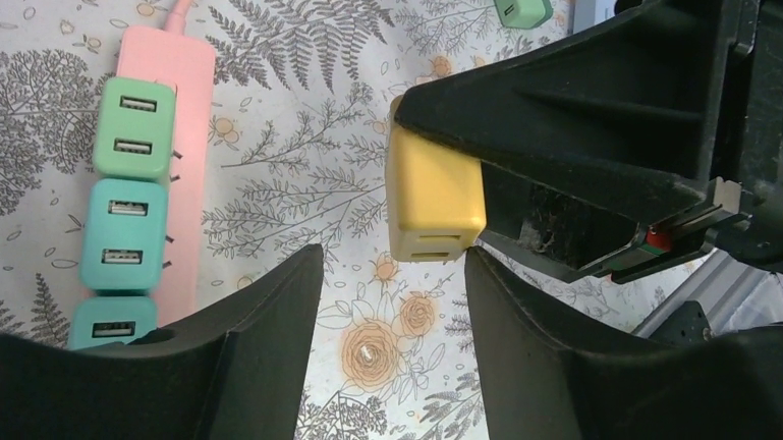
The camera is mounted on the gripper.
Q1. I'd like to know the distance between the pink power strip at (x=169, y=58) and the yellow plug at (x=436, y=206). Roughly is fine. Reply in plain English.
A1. Straight-line distance, the pink power strip at (x=169, y=58) to the yellow plug at (x=436, y=206): 7 inches.

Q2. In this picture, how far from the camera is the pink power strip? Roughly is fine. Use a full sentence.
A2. From the look of it, the pink power strip is 9 inches from the camera.

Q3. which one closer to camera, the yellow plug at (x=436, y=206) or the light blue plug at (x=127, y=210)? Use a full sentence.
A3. In the comparison between the yellow plug at (x=436, y=206) and the light blue plug at (x=127, y=210), the closer to the camera is the yellow plug.

